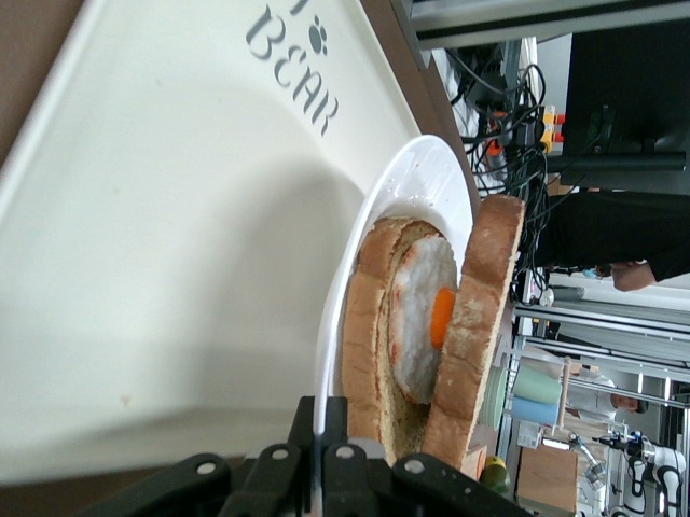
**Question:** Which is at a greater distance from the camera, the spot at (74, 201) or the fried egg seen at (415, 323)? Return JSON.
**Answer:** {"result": "fried egg seen at (415, 323)"}

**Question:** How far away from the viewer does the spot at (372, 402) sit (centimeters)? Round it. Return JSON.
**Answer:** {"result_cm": 18}

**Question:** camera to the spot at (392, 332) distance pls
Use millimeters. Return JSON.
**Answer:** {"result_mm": 190}

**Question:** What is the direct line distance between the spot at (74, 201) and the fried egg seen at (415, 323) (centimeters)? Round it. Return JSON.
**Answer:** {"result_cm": 15}

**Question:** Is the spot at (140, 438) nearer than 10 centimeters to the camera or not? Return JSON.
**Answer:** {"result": false}

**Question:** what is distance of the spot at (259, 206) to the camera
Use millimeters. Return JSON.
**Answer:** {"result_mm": 207}

